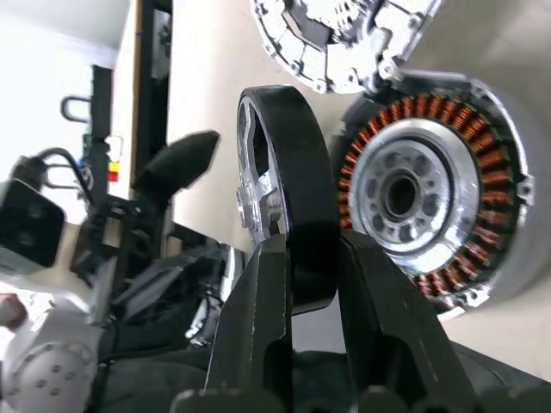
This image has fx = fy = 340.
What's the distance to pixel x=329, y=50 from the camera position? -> Around 14.4 centimeters.
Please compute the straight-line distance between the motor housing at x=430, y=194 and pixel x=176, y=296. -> Around 12.0 centimeters.
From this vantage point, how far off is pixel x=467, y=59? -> Around 13.1 centimeters.
